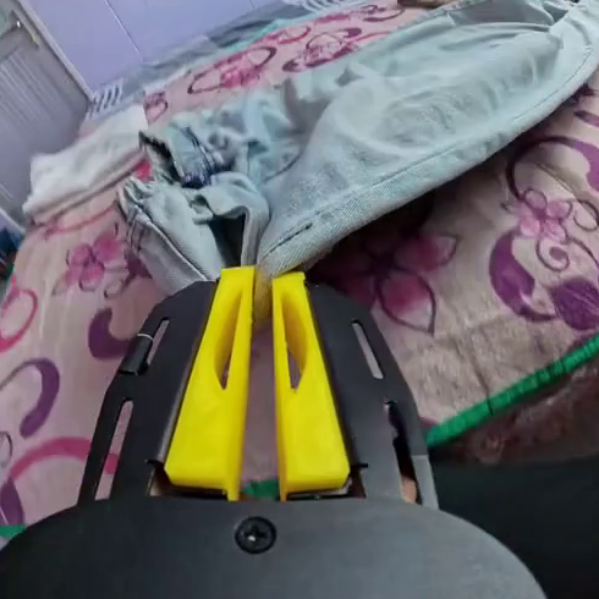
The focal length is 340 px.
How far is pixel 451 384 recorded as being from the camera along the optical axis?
0.334m

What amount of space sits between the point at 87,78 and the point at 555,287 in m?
2.411

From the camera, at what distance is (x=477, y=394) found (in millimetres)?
325

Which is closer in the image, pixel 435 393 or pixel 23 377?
pixel 435 393

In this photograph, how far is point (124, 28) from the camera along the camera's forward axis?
4.694 feet

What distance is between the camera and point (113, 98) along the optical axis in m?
1.362

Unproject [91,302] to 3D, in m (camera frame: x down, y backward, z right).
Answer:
(0.011, -0.524, -0.357)

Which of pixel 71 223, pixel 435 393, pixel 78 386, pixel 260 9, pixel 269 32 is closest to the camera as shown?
pixel 435 393

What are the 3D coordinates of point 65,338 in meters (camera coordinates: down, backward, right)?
(0.072, -0.490, -0.388)

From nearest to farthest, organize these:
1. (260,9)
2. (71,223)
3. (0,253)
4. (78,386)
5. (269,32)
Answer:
(78,386), (71,223), (269,32), (260,9), (0,253)

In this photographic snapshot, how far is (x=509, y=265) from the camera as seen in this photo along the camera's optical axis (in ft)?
1.164

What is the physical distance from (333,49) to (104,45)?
1.589 meters

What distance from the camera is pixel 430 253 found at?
1.257ft

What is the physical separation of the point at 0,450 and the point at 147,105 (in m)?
1.181

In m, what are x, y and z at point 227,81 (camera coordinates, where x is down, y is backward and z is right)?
(-0.688, -0.933, -0.216)

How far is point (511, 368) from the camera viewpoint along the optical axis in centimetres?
32.1

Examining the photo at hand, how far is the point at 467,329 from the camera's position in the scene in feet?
1.122

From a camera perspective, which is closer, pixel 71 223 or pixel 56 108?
pixel 71 223

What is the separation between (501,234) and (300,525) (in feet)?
1.373

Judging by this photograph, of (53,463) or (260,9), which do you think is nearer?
(53,463)

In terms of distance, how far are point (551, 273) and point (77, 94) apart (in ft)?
8.058

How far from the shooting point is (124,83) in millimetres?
1468

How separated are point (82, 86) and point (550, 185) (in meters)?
2.357
